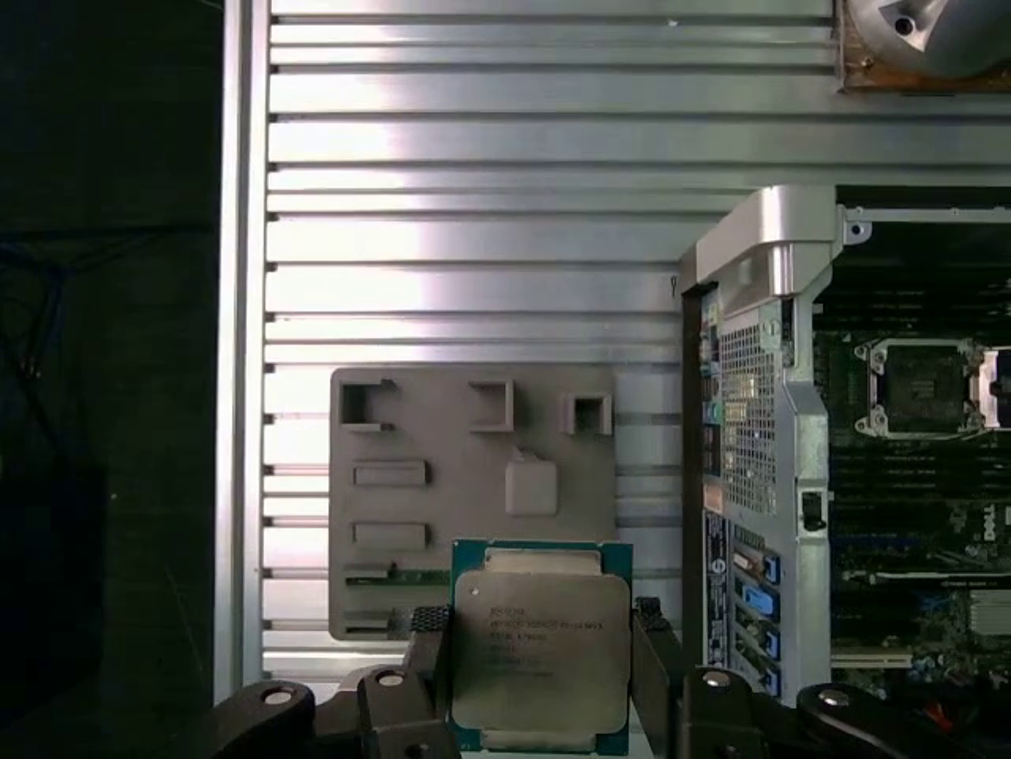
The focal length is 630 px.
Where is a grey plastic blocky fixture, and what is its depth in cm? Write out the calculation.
Position in the image: (471, 459)
Opposite edges: (330, 501), (615, 501)
Span in the image = 615 - 330 = 285 px
Real span ~ 21.7 cm
Depth = focal length * real span / span in the image = 630 * 21.7 / 285 = 48.0 cm
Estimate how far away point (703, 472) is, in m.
0.467
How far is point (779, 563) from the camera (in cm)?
33.6
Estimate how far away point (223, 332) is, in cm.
49.1
